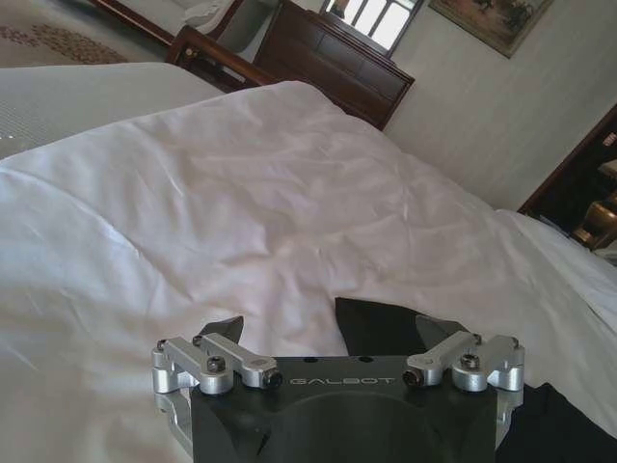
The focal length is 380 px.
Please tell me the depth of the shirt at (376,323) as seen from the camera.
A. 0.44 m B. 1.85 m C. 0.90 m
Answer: A.
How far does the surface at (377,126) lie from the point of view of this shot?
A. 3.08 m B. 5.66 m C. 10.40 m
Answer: A.
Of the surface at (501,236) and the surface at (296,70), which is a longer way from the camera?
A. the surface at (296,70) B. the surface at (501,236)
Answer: A.
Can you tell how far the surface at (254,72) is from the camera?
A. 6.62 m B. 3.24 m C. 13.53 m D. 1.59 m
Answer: D.
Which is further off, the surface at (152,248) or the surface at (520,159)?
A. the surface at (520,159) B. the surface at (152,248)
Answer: A.
